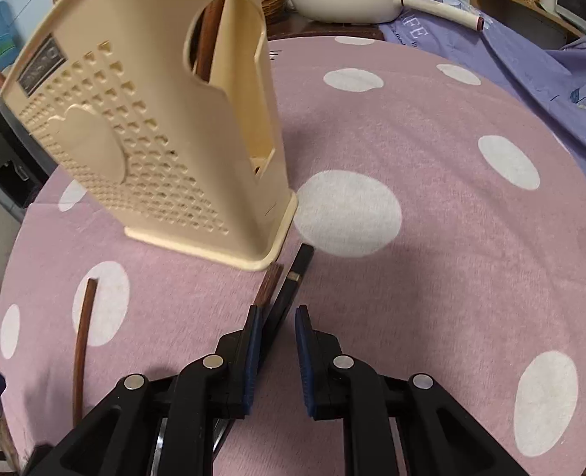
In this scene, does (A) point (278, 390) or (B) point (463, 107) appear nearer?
(A) point (278, 390)

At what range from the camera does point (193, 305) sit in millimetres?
144

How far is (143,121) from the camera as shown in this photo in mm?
65

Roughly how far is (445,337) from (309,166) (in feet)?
0.480

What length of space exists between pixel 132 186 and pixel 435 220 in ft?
0.580

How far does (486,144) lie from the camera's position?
18.4 centimetres

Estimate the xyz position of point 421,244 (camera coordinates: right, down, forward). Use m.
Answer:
(0.077, 0.003, 0.143)

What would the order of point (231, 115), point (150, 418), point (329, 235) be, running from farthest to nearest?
point (329, 235) → point (231, 115) → point (150, 418)

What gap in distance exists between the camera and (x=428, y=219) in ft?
0.498

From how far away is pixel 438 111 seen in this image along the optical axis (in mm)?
215

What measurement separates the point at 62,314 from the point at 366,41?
57.4 cm

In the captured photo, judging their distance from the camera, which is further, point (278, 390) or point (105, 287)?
point (105, 287)

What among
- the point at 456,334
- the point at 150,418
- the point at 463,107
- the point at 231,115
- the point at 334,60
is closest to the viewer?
the point at 150,418

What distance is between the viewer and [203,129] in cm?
7.1

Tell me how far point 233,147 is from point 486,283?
15.4cm

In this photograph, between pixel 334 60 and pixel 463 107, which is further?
pixel 334 60

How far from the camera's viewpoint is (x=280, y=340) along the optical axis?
127 millimetres

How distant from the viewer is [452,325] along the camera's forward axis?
116 mm

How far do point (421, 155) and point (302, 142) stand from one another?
0.098 m

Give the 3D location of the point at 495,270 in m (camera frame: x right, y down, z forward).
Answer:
(0.127, 0.019, 0.126)

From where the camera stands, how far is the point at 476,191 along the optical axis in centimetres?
15.8

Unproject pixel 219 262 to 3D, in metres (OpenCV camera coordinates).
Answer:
(-0.045, 0.015, 0.156)

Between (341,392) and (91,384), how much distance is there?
0.568 ft
